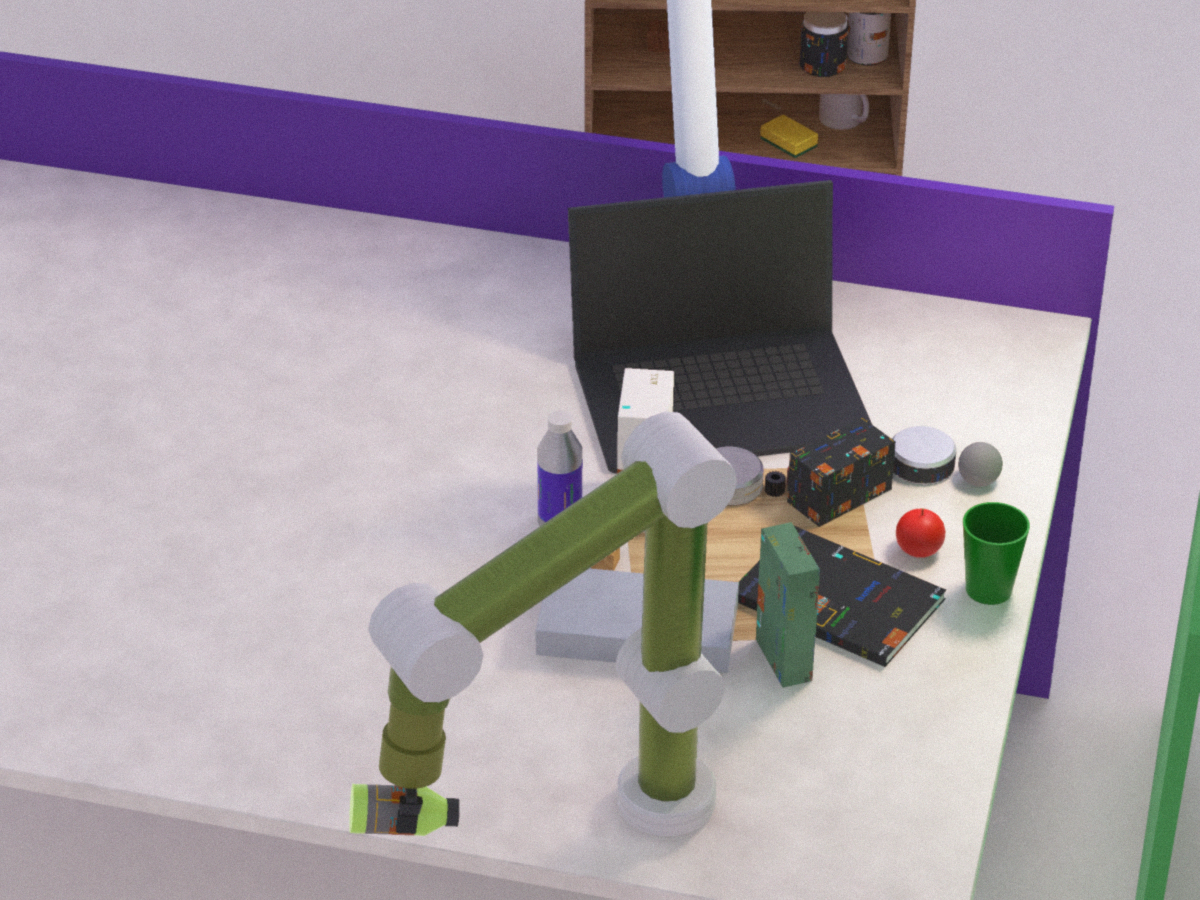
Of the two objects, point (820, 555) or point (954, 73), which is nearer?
point (820, 555)

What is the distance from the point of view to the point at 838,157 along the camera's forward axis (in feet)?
18.011

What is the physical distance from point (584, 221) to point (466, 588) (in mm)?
1012

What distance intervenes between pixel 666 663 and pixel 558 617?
1.251ft

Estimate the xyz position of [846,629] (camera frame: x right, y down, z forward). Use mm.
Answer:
(295, 215, 3680)

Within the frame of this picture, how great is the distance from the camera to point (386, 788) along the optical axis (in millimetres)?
3237

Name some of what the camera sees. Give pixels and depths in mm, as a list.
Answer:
- box (787,604): 3539 mm
- gear (775,483): 3886 mm

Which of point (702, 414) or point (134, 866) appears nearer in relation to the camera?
point (702, 414)

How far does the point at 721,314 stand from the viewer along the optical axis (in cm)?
411.5

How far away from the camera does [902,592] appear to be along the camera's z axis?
373.3 centimetres

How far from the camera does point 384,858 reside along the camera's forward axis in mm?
4376

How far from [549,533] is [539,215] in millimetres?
1269

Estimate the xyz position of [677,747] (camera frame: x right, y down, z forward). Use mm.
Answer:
(85, 326, 3374)

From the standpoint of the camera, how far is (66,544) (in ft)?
12.526

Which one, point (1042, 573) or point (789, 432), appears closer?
point (789, 432)

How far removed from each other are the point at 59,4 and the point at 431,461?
8.574 feet

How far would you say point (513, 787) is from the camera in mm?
3489

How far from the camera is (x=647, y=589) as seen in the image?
128.12 inches
